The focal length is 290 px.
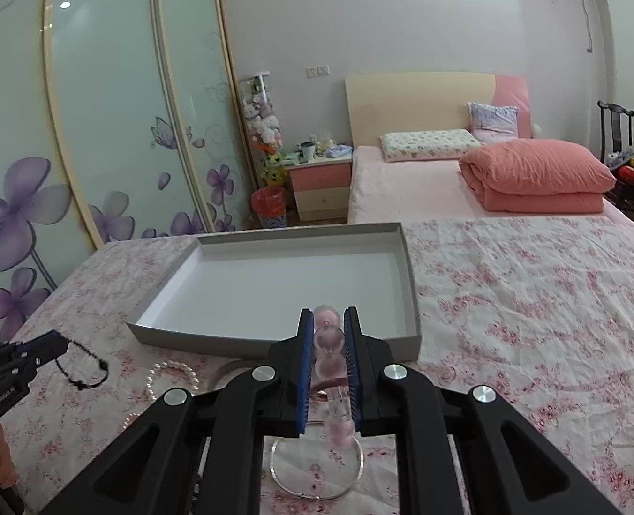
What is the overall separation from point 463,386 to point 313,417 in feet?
0.404

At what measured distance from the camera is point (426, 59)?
165.1 centimetres

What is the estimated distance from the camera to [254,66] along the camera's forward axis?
6.130 feet

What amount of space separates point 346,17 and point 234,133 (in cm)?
125.0

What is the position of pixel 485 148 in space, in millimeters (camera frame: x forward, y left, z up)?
(1067, -751, 481)

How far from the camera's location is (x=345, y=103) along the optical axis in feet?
6.409

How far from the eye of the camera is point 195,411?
0.208 feet

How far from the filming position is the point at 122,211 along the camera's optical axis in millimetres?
1051

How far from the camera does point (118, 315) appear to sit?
354 mm

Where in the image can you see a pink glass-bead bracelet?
[328,341]

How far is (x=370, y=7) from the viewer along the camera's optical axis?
148.7 cm

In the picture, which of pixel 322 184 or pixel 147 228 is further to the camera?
pixel 322 184

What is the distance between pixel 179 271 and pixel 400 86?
2.010m

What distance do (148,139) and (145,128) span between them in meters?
0.063

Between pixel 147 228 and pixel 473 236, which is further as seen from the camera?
pixel 147 228

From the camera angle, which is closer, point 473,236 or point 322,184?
point 473,236

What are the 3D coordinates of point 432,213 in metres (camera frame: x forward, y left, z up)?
(1.079, -0.459, 0.173)

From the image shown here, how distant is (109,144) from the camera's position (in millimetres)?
938
